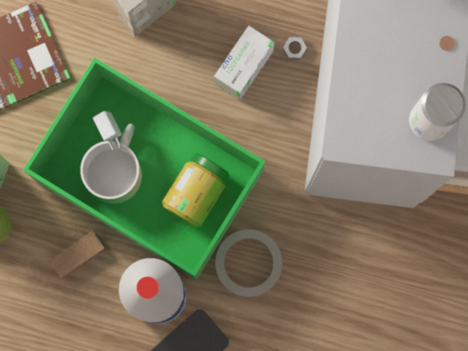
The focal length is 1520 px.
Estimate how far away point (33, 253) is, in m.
2.363
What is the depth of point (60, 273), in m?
2.333
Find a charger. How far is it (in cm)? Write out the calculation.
Position in the image: (108, 128)
Edges: (100, 113), (118, 149)
Size in pixels = √((118 − 100)² + (149 − 113)²) = 40 px
Actual size ≈ 6.1 cm
Depth = focal length × actual size / size in pixels = 1520 × 6.1 / 40 = 231.8 cm
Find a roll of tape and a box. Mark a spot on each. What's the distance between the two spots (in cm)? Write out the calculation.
Roll of tape: at (254, 237), depth ≈ 234.3 cm
Box: at (243, 63), depth ≈ 232.5 cm
Difference in the image plane ≈ 26.7 cm
Depth difference = 234.3 − 232.5 = 1.8 cm
Distance = √(difference in the image plane² + depth difference²) = √(26.7² + 1.8²) = 26.8 cm
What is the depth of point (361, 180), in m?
2.103
